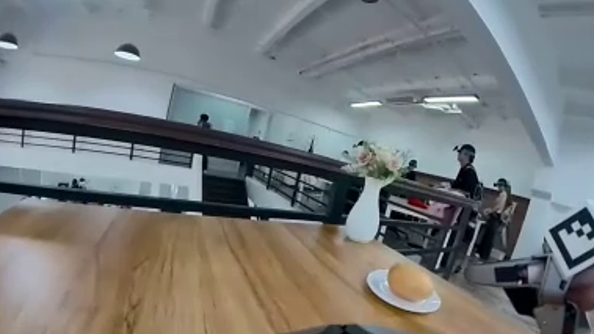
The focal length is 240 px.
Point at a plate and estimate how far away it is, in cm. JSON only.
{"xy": [376, 278], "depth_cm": 48.7}
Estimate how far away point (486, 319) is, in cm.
41.7
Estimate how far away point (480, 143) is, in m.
4.658
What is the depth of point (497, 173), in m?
4.381
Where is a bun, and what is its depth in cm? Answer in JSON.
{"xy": [411, 284], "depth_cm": 40.7}
